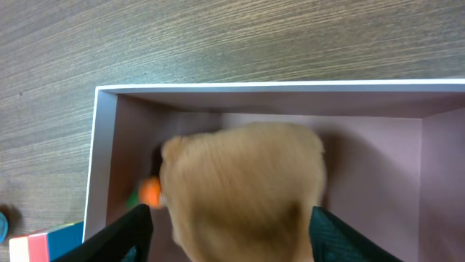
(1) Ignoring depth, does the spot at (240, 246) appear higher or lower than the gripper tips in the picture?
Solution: lower
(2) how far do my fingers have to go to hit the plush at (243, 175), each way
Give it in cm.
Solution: right by 0.6, up by 0.2 and forward by 2.6
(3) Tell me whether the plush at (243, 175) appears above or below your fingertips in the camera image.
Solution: above
